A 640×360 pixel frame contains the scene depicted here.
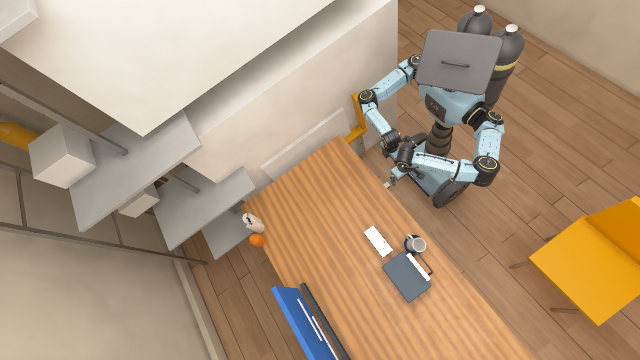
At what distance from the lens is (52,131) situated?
1.35 metres

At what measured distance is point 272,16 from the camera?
1244 mm

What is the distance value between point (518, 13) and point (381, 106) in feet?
5.85

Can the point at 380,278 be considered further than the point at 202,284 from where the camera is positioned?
No

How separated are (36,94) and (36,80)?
11.5 cm

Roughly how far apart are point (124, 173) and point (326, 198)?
1091 mm

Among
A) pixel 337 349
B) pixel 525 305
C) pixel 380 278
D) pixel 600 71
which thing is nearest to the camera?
pixel 337 349

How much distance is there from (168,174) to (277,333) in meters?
1.54

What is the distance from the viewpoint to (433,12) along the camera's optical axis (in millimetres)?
3166

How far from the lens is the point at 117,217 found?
2.42m

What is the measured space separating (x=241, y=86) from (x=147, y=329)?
1720 mm

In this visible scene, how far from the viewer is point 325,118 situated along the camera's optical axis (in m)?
2.00

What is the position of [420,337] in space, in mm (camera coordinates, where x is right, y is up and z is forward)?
(510, -799, 1483)

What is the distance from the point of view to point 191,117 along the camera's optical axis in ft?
5.17

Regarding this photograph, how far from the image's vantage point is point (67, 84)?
101.1cm

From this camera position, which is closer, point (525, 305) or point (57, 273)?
point (57, 273)

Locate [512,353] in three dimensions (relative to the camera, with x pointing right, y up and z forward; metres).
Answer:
(0.905, -0.815, 1.373)

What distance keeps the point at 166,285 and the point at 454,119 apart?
8.063 feet

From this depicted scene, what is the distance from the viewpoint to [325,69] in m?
1.66

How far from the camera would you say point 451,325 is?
147.0 cm

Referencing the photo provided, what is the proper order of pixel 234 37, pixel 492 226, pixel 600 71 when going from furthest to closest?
pixel 600 71 > pixel 492 226 > pixel 234 37

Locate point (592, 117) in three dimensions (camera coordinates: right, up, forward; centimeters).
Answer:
(222.2, 51.0, 238.3)

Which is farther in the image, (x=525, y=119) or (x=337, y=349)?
(x=525, y=119)
